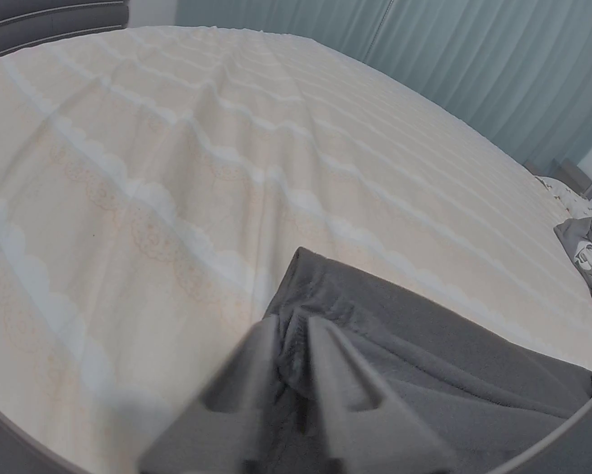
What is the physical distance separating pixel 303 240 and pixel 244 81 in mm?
253

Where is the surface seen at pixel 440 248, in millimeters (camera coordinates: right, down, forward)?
(125, 13, 186)

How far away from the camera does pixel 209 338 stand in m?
0.090

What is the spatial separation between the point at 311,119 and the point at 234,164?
14.2 centimetres

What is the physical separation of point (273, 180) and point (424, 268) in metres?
0.129

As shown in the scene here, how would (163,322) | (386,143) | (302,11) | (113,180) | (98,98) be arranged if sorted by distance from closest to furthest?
(163,322), (113,180), (98,98), (386,143), (302,11)

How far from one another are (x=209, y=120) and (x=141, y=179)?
0.092 m

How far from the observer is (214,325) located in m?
0.094

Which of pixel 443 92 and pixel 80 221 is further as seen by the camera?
pixel 443 92

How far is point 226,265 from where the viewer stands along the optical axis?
0.112 meters

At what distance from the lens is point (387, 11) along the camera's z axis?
36.70 inches

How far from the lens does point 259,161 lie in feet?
0.561

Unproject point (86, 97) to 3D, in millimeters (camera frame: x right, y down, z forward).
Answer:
(-195, -121, 145)

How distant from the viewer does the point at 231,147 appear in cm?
17.0

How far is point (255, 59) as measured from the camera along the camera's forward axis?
355mm

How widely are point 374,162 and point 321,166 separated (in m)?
0.083

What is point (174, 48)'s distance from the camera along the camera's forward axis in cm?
28.1

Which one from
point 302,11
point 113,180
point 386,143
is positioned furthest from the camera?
point 302,11

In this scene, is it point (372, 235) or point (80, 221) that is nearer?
point (80, 221)

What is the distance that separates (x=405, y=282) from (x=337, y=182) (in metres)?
0.094

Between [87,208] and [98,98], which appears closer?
[87,208]

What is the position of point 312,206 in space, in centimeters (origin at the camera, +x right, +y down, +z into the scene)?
(1.1, -2.1, 15.8)

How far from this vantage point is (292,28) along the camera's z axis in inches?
46.82
